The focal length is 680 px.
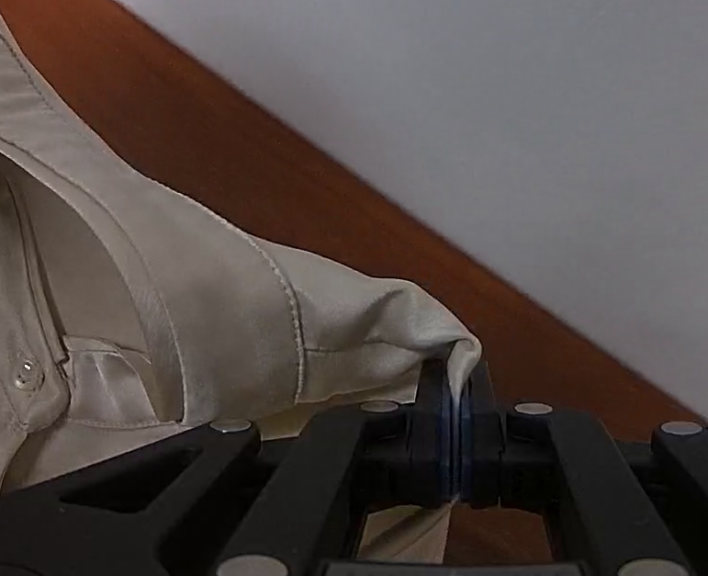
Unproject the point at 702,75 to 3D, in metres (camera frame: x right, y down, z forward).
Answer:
(0.151, -0.091, 0.260)

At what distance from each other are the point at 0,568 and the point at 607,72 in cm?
30.5

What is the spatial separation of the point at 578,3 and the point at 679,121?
73 millimetres

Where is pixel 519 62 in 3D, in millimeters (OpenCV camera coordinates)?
(80, -111, 315)

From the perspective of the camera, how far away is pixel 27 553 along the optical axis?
2.39 inches

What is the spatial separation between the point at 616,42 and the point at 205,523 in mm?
278

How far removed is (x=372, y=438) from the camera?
0.328 feet

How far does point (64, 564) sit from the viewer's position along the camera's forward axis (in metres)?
0.060

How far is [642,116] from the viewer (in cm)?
29.4

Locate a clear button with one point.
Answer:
(28, 373)

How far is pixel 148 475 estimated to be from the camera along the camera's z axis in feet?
0.269

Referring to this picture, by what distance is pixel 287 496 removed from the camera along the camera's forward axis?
0.245ft

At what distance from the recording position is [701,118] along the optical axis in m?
0.275

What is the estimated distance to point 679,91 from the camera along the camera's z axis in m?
0.273
